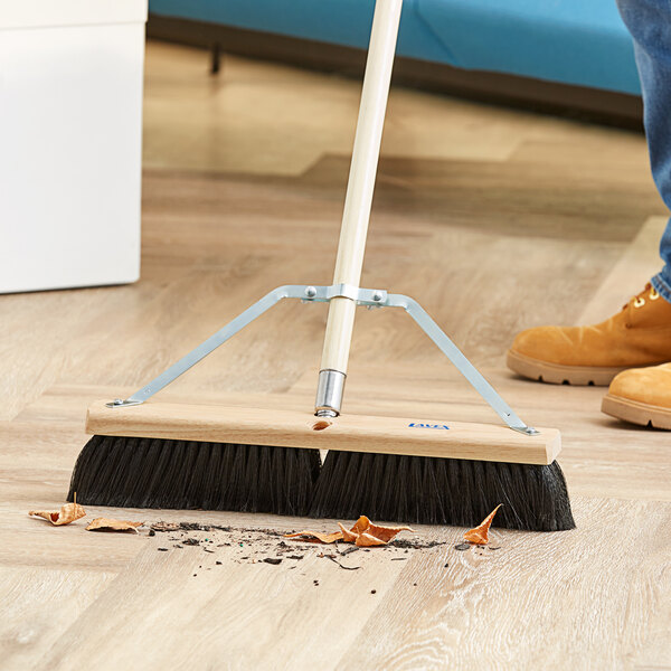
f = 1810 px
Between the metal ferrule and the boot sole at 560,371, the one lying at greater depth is the boot sole.
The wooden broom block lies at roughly 1.69 m from the camera.
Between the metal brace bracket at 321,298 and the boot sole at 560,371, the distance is 0.50 m.
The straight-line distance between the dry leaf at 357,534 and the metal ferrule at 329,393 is 0.14 m.
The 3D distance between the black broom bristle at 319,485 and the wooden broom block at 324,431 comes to 0.07 m.
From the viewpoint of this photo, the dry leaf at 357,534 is 1.69 m away.
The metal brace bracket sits 1.79 m from the camera.
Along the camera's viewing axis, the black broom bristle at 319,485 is 1.73 m out.
